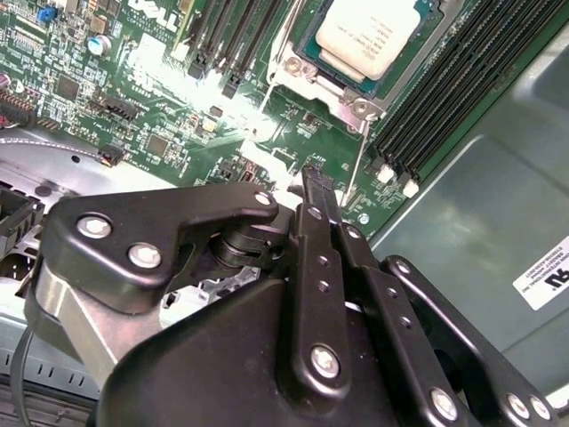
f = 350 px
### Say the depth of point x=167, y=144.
8.8 in

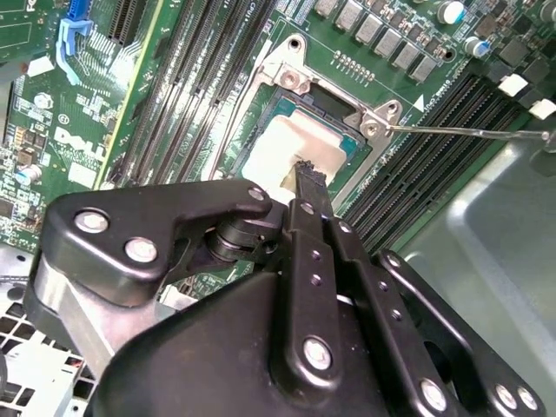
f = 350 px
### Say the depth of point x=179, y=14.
5.6 in

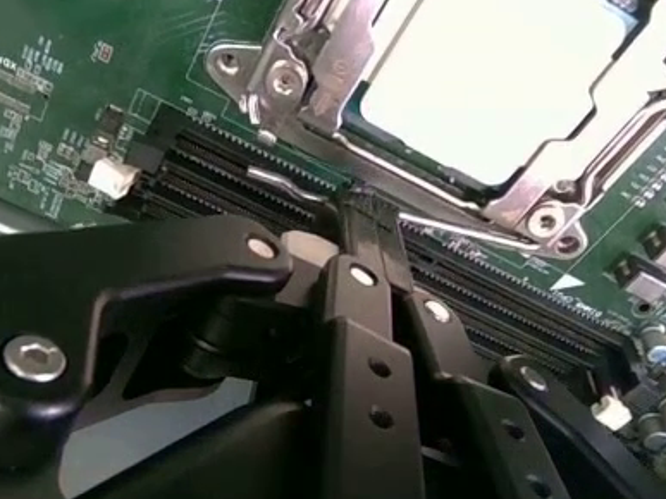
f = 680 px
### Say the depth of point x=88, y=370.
2.9 in

